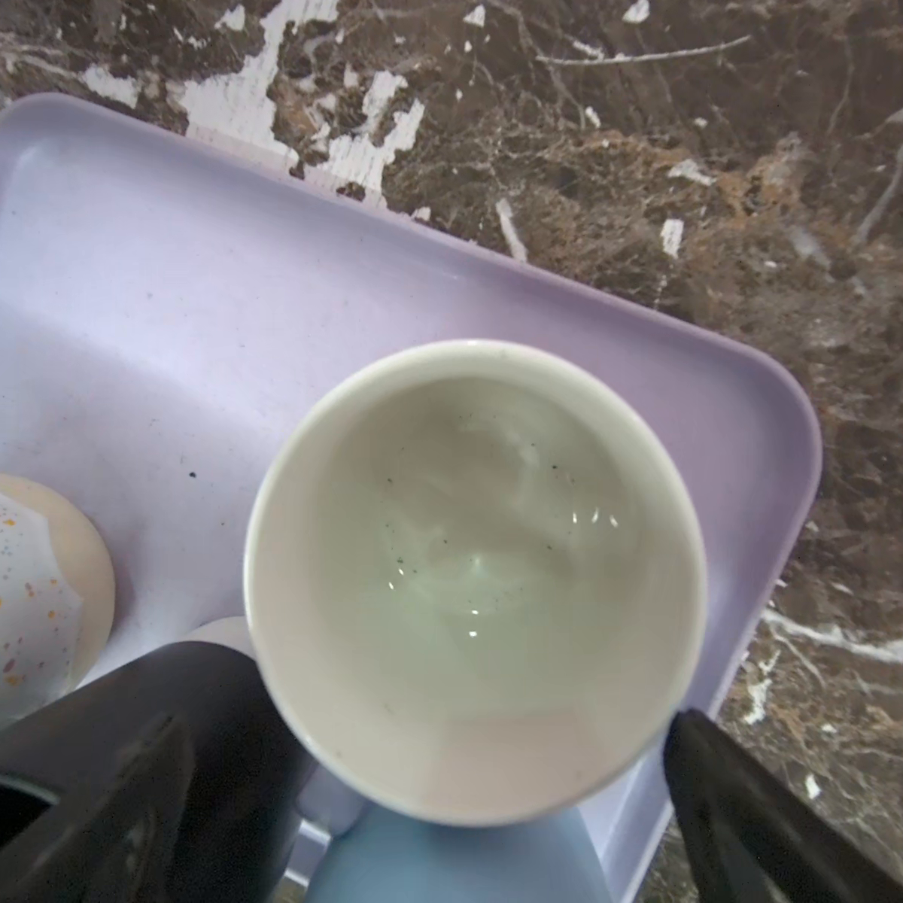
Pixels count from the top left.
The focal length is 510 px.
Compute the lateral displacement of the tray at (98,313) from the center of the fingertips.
Roughly 0.122 m left for the tray at (98,313).
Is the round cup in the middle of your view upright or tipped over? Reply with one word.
Upright
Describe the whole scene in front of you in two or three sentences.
A pale, round cup is seen from above, with small dark specks inside it, over a light purple tray with rounded corners. The tray rests on a brown, marble-like surface with white veins and patches. Parts of a speckled item, a blue object and dark gripper-like shapes show along the left and bottom edges.
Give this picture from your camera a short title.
Pale cup above a lilac tray
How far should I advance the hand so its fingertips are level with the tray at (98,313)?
0.136 m or so.
